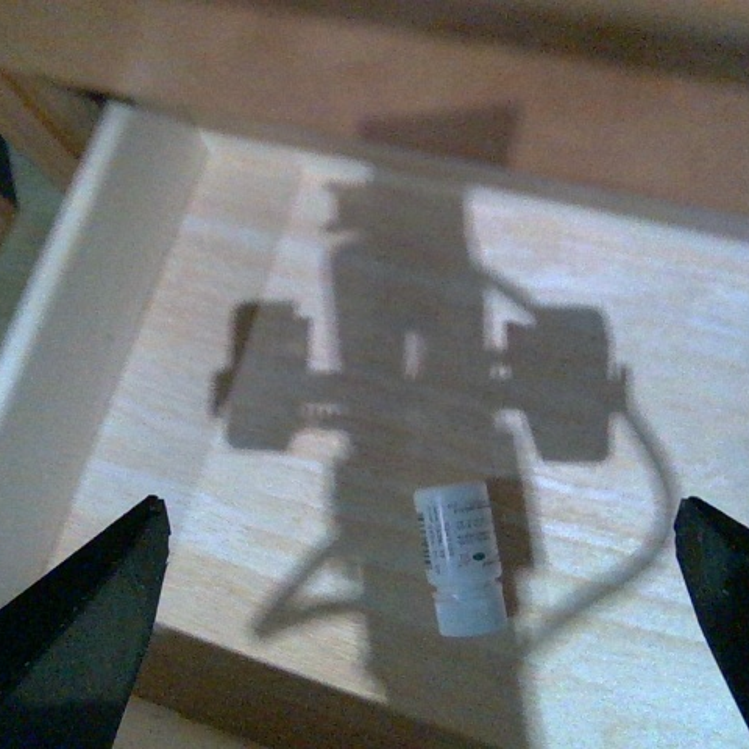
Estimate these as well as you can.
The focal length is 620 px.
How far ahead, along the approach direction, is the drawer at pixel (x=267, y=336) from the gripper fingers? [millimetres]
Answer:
187
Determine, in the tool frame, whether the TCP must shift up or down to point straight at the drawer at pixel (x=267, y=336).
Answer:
down
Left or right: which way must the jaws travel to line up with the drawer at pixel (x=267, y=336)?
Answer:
left
